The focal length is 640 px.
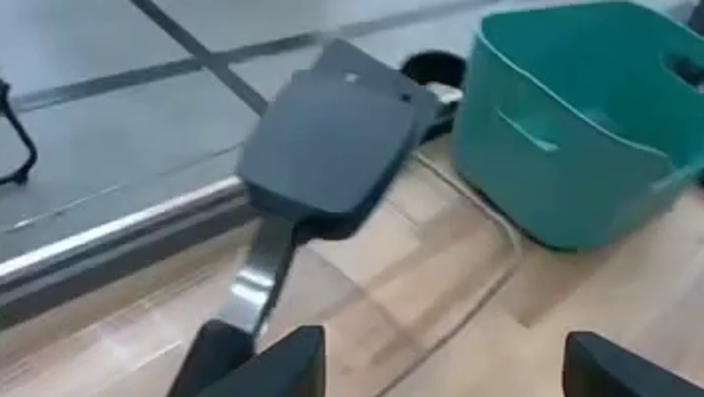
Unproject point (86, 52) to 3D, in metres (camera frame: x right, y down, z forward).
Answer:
(-0.845, -0.459, 2.152)

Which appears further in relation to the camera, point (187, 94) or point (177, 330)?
point (187, 94)

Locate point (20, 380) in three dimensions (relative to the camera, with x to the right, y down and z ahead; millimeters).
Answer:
(-170, 94, 332)

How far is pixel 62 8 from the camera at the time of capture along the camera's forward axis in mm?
2324

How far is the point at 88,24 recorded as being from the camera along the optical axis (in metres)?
2.28

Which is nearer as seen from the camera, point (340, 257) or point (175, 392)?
point (175, 392)

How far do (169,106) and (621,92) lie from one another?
5.175 ft

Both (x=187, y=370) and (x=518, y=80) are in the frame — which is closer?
(x=187, y=370)

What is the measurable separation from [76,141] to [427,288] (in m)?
1.57

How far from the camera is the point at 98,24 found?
230.0 centimetres

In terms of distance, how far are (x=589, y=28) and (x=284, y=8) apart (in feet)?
7.27

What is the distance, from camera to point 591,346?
0.09 m

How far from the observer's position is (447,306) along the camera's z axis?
43.8cm

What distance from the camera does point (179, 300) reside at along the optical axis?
392 millimetres

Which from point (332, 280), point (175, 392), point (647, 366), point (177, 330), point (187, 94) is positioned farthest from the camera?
point (187, 94)

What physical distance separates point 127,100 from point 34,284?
173.1 cm

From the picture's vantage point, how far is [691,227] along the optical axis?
0.58m

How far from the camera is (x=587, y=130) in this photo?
0.43 meters

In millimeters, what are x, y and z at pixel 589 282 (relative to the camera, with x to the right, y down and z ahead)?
(188, 67, 492)

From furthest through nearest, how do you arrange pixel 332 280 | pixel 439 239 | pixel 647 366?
pixel 439 239 → pixel 332 280 → pixel 647 366

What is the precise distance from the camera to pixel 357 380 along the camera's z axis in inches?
14.79

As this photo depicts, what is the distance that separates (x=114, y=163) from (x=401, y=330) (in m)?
1.50

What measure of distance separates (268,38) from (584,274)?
2162mm
